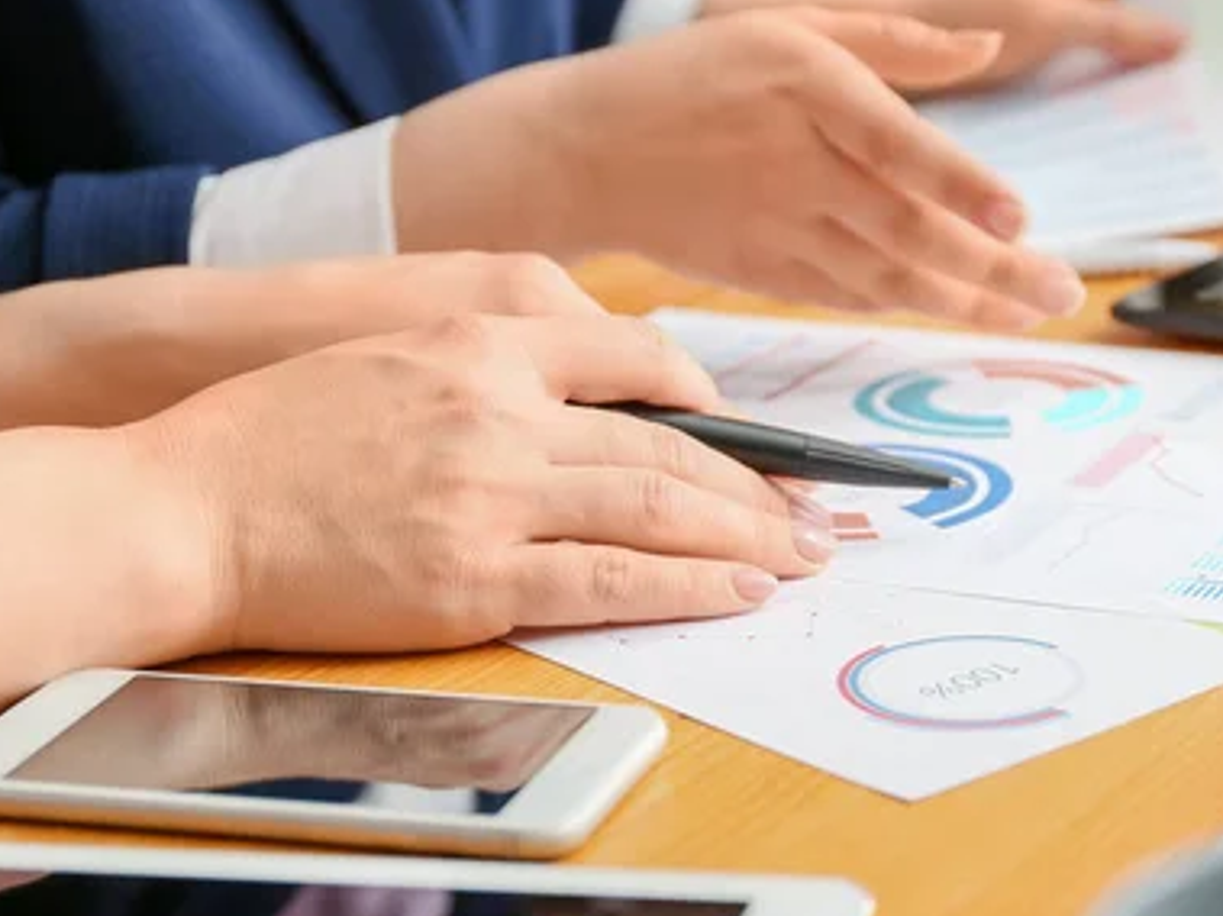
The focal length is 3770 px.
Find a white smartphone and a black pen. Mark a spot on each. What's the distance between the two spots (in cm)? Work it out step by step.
White smartphone: pixel (304, 766), depth: about 69.6 cm
Black pen: pixel (795, 453), depth: about 80.7 cm
Gap in the image plane: about 10.8 cm
Depth gap = 80.7 - 69.6 = 11.1 cm
Total distance = sqrt(gap in the image plane^2 + depth gap^2) = sqrt(10.8^2 + 11.1^2) = 15.5 cm
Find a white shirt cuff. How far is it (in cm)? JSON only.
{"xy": [301, 204], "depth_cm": 99.5}
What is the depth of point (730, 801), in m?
0.69
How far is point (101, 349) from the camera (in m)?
0.87
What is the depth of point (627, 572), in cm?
76.6
